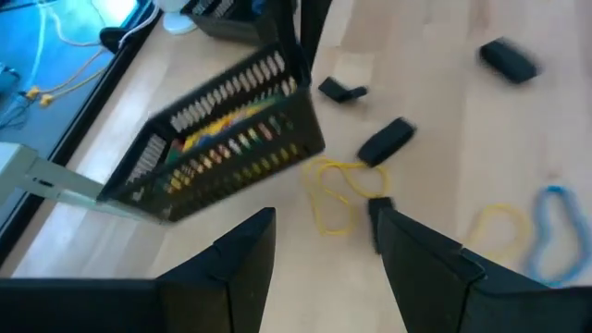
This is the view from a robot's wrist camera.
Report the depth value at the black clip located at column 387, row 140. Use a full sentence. By my estimate, the black clip located at column 387, row 140 is 11.1 inches from the camera.
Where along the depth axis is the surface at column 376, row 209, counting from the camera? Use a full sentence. The scene depth at the surface at column 376, row 209 is 9.9 inches.
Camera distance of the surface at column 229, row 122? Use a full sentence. In camera coordinates, the surface at column 229, row 122 has a depth of 9.7 inches.
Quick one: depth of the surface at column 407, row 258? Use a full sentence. The depth of the surface at column 407, row 258 is 3.3 inches.
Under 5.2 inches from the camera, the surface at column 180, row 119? No.
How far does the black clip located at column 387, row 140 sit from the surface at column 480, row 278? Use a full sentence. The distance separating the surface at column 480, row 278 and the black clip located at column 387, row 140 is roughly 9.1 inches.
